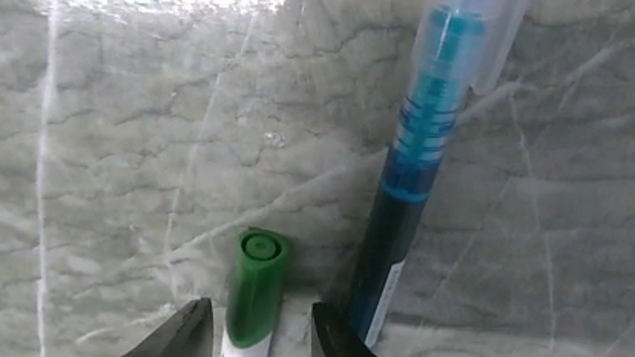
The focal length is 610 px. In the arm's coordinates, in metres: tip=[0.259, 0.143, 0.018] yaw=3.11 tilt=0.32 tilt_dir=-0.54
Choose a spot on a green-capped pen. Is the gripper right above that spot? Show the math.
Green-capped pen: pixel (255, 279)
Where the gripper would land: (257, 315)
Error right in the image ≈ 0.002 m
Error up in the image ≈ 0.015 m
Image right, in the arm's axes = (cos(yaw), sin(yaw)) = (cos(3.11), sin(3.11)) = (-1.000, 0.032)
Image up, in the arm's axes = (-sin(yaw), cos(yaw)) = (-0.032, -1.000)
Move = error right × image right + error up × image up = 0.002 × (-1.000, 0.032) + 0.015 × (-0.032, -1.000) = (-0.002, -0.015) m
New position = tip + move = (0.259, 0.143) + (-0.002, -0.015) = (0.257, 0.128) m
Length of the move = √((-0.002)² + (-0.015)²) = 0.015 m
Lined up (within 0.02 m)? 0.015 < 0.02, so yes
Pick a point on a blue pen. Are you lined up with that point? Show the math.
Blue pen: pixel (431, 104)
Where the gripper would land: (257, 315)
Error right in the image ≈ 0.033 m
Error up in the image ≈ 0.063 m
Image right, in the arm's axes = (cos(yaw), sin(yaw)) = (cos(3.11), sin(3.11)) = (-1.000, 0.032)
Image up, in the arm's axes = (-sin(yaw), cos(yaw)) = (-0.032, -1.000)
Move = error right × image right + error up × image up = 0.033 × (-1.000, 0.032) + 0.063 × (-0.032, -1.000) = (-0.035, -0.062) m
New position = tip + move = (0.259, 0.143) + (-0.035, -0.062) = (0.224, 0.081) m
Length of the move = √((-0.035)² + (-0.062)²) = 0.071 m
Lined up (within 0.02 m)? 0.071 ≥ 0.02, so no
